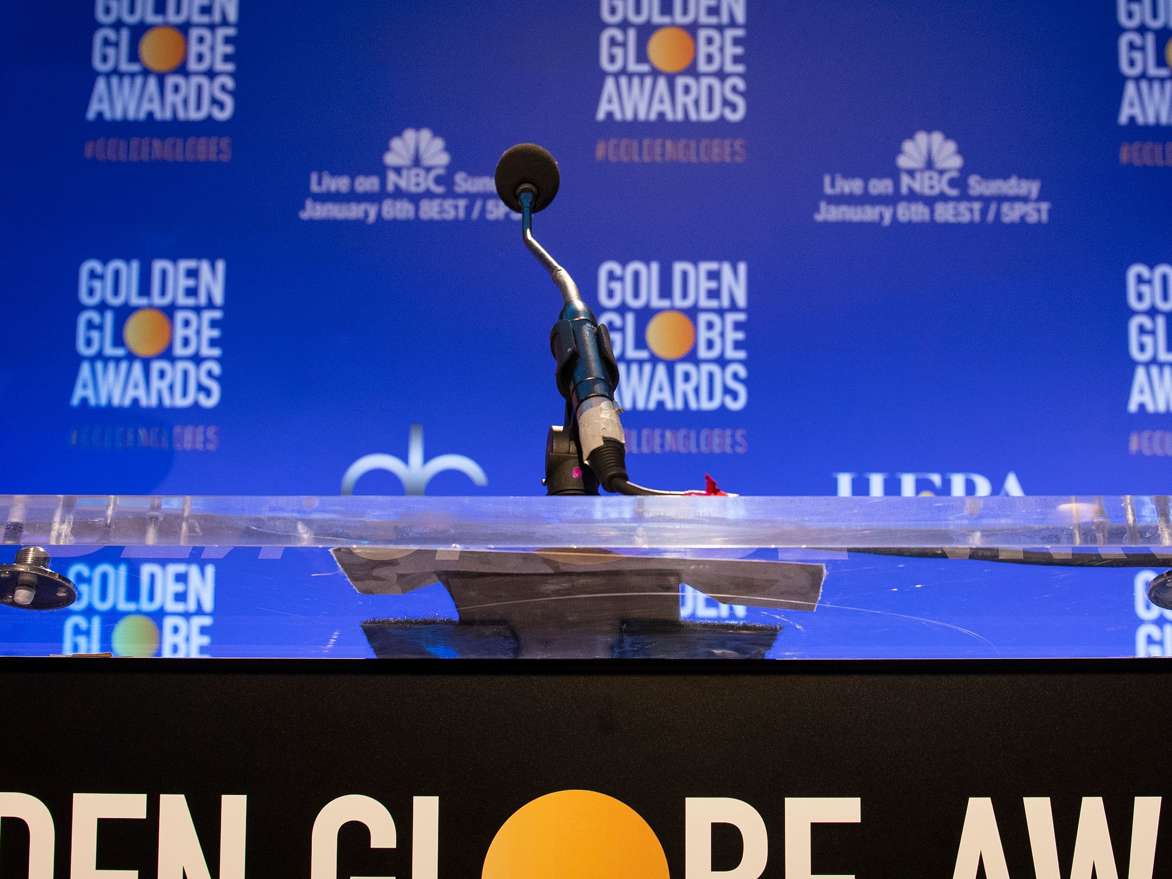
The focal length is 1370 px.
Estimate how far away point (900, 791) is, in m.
0.697
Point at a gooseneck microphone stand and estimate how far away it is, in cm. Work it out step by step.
Pixel: (573, 352)
Opposite edges: (524, 143), (606, 488)
Apparent span = sqrt((606 - 524)**2 + (488 - 143)**2) = 355 px
Physical span ~ 23.5 cm
Distance from the camera = focal length * physical span / apparent span = 1370 * 23.5 / 355 = 90.7 cm
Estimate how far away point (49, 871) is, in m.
0.698
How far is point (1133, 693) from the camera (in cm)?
70.6
